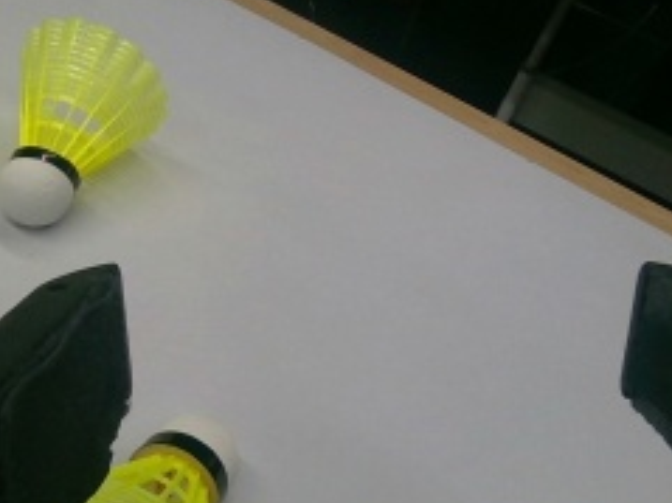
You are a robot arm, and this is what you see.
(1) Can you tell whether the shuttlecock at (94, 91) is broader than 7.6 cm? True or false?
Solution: False.
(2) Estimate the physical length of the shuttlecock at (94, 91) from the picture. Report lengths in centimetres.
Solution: 7.2
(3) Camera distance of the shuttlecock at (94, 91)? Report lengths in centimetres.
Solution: 24.6
